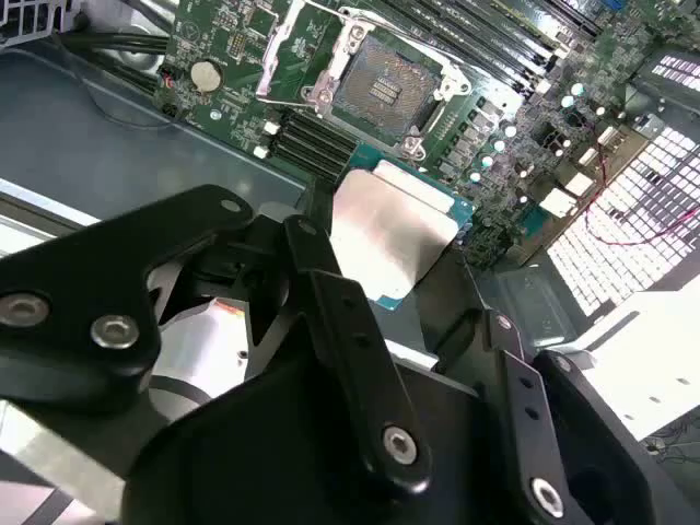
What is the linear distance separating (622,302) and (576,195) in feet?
0.334

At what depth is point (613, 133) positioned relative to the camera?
0.300 meters

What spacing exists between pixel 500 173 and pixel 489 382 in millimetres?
273

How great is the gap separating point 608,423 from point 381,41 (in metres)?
0.262

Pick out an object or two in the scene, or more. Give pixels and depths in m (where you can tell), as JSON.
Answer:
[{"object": "coin battery", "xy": [202, 76], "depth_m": 0.294}, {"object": "cpu cover", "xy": [289, 46]}]

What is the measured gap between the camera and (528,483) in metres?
0.066

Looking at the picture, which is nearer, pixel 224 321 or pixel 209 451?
pixel 209 451

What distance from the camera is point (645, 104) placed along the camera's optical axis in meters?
0.287

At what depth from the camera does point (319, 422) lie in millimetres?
69

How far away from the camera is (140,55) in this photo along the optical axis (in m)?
0.307

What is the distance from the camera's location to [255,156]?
13.07 inches

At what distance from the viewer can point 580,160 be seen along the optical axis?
311 mm

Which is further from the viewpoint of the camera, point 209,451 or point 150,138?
point 150,138

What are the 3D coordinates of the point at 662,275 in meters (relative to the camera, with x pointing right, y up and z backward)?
(0.173, -0.008, -0.236)

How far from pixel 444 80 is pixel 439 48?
2.1 cm

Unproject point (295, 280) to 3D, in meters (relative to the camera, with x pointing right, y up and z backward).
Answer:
(-0.011, -0.004, -0.094)

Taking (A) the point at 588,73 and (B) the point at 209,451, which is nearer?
(B) the point at 209,451

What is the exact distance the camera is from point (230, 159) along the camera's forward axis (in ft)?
1.039
